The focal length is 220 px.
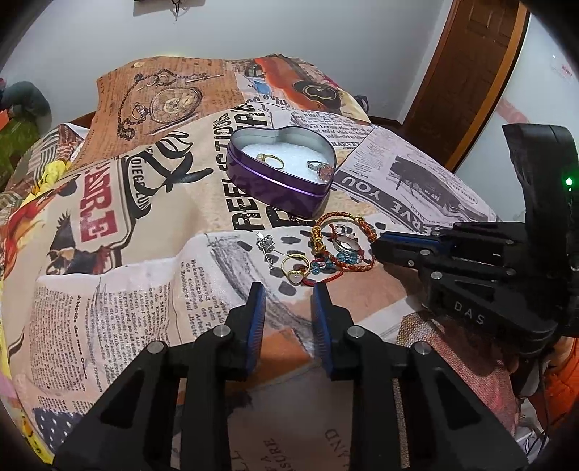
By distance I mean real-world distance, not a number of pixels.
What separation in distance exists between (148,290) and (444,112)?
7.172 ft

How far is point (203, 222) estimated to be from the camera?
14.7 centimetres

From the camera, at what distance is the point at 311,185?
15.8 centimetres

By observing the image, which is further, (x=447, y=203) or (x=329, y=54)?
(x=329, y=54)

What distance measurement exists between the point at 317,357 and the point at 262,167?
0.435 ft

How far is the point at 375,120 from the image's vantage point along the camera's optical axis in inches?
71.71

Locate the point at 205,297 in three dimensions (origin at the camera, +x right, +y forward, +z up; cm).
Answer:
(-4.7, 11.3, -3.5)

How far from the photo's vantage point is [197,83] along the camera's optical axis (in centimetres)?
42.3

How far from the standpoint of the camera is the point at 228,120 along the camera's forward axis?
9.63 inches

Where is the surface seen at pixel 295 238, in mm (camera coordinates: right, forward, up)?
(4, 158, -4)

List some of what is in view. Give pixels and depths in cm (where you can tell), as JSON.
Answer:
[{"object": "red-gold braided bracelet", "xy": [347, 266]}, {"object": "stone ring", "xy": [320, 169]}, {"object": "wooden door", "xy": [470, 73]}, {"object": "small silver charm", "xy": [266, 243], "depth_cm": 15.1}, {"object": "newspaper-print cloth", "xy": [145, 272], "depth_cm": 12.8}, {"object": "purple heart-shaped tin", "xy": [279, 181], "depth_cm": 16.3}]

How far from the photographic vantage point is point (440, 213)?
0.22 m

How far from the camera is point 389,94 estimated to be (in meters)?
1.62

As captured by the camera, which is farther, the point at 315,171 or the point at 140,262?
the point at 315,171

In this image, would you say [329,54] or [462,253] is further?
[329,54]

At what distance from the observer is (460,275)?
3.69 inches

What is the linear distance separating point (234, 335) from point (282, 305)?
0.154ft

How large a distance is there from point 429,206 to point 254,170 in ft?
0.64
